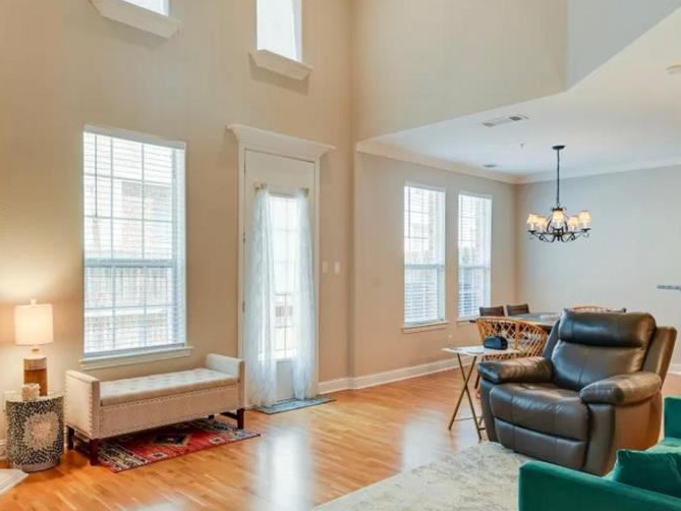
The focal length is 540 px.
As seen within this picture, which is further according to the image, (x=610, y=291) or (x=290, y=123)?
(x=610, y=291)

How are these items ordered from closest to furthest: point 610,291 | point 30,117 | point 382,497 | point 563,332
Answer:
point 382,497, point 30,117, point 563,332, point 610,291

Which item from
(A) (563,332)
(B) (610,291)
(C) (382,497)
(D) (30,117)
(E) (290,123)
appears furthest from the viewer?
(B) (610,291)

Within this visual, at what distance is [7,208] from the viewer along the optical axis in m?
3.62

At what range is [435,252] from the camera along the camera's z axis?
754cm

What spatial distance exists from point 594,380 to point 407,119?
3.13 m

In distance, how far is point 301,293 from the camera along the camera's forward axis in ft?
18.6

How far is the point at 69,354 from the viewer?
395 cm

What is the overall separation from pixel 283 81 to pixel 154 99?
1.54m

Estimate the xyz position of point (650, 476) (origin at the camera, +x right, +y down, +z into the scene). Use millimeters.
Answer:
(1071, 776, 1969)

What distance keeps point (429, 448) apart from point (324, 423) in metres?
1.02

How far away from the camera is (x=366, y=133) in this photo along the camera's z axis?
246 inches

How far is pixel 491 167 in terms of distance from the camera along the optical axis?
26.7 ft

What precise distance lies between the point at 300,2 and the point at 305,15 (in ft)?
0.45

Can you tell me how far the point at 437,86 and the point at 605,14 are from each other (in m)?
1.72

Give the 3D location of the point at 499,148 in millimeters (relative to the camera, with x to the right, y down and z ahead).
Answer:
(1863, -1266, 6796)

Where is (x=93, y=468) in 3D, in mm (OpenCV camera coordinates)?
(-1694, 1461, 3462)

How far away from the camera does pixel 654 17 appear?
141 inches

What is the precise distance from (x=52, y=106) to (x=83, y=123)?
0.25 meters

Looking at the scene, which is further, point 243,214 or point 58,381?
point 243,214

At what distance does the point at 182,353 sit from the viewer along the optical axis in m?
4.66

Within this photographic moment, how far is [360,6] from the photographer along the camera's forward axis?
21.0 feet

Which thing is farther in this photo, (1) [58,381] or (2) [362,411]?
(2) [362,411]
